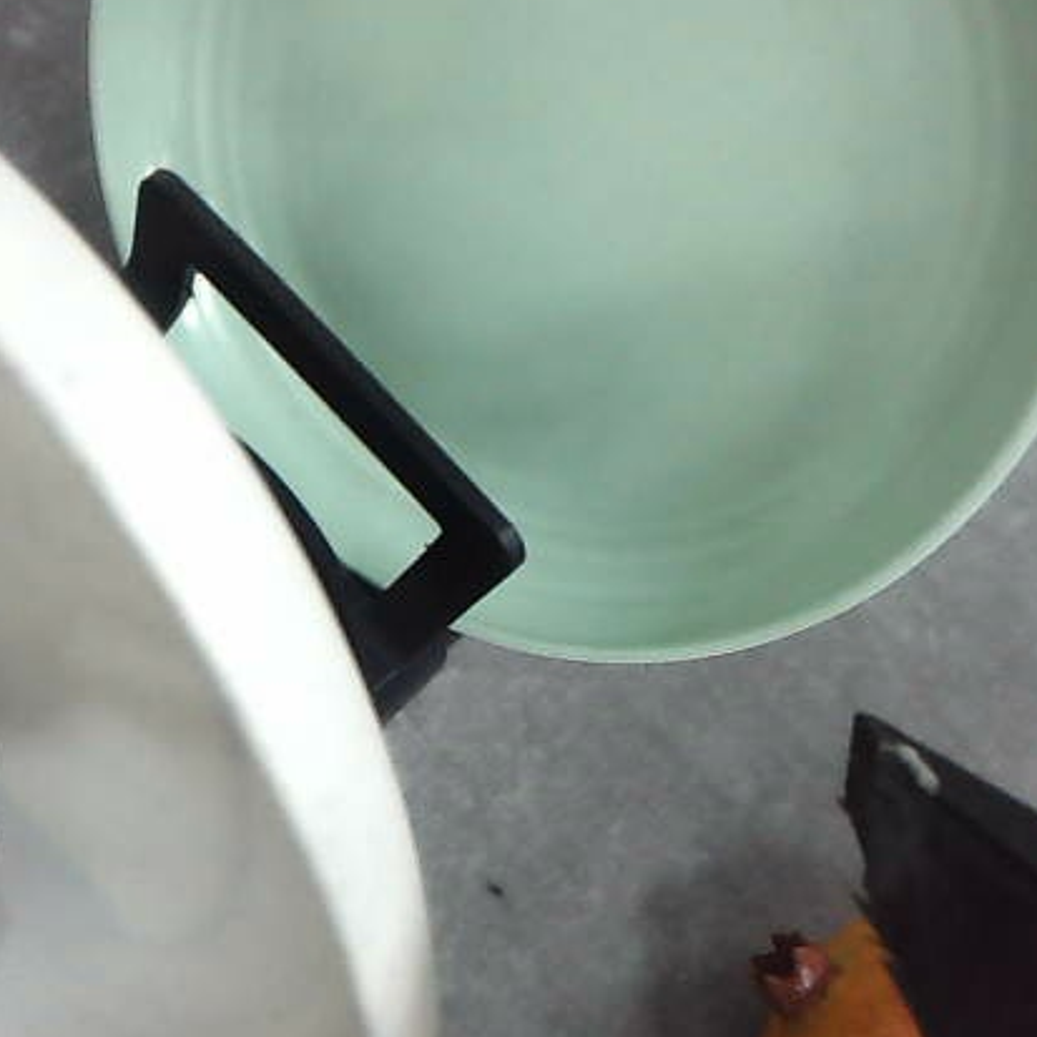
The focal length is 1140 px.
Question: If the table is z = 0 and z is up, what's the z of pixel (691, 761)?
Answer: About 0.0 inches

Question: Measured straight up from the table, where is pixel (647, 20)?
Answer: About 4.7 inches

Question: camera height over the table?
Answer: About 10.9 inches

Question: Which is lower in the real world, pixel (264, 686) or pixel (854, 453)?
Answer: Pixel (854, 453)

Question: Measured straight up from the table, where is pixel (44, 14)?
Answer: About 0.0 inches

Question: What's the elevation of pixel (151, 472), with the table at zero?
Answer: About 7.7 inches

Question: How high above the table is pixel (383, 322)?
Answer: About 1.8 inches

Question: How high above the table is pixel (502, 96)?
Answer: About 3.7 inches

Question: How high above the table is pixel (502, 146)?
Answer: About 3.4 inches

